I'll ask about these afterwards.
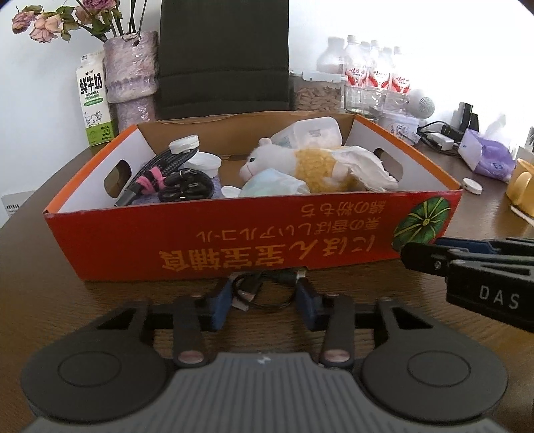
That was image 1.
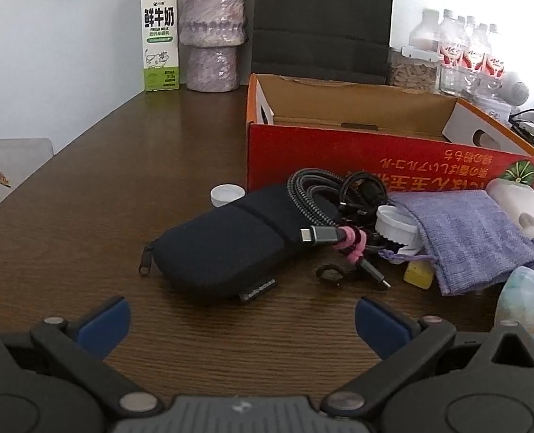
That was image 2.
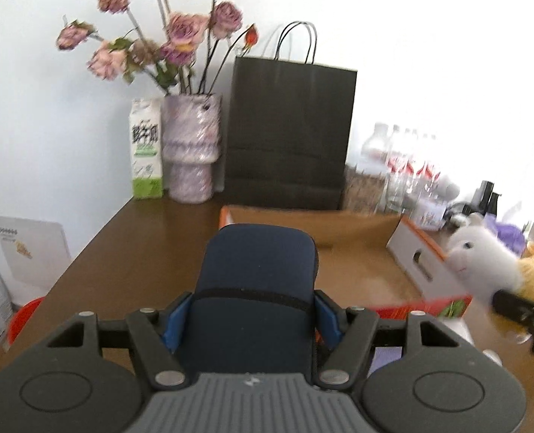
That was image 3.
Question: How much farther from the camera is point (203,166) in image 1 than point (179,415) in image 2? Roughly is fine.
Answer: 19cm.

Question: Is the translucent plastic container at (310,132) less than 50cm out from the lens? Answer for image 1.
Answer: Yes.

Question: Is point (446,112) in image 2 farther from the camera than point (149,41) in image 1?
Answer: Yes.

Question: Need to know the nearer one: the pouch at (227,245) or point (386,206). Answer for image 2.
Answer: The pouch at (227,245).

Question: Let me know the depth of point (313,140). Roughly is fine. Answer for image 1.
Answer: ~26cm.

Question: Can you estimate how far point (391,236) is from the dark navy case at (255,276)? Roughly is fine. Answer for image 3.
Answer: ~44cm.

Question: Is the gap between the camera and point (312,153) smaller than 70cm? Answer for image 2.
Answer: Yes.

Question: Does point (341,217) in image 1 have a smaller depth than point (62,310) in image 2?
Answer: Yes.

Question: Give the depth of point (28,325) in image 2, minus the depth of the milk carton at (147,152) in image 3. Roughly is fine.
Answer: -40cm.

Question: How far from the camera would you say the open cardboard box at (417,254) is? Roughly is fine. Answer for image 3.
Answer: ~42cm.

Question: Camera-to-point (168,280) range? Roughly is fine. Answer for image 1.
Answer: ~18cm.

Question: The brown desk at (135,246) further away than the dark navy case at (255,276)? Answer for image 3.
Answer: Yes.

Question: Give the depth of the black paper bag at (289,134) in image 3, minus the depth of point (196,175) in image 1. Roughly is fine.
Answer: 34cm.

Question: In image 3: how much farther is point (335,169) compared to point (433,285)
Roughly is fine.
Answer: ~21cm.

